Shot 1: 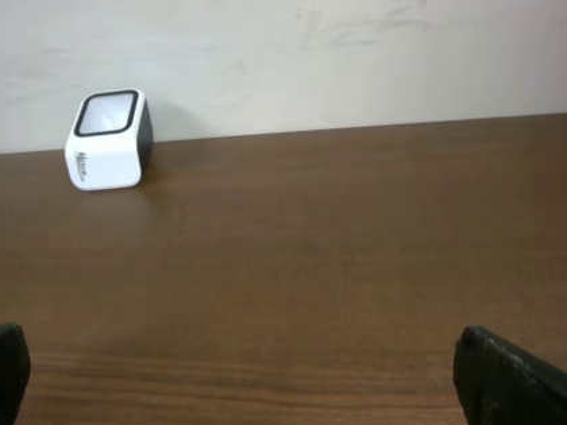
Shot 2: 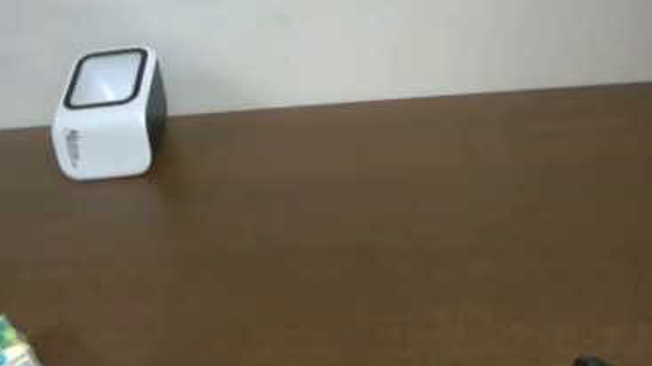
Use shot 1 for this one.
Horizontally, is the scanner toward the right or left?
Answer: left
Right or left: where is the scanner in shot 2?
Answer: left
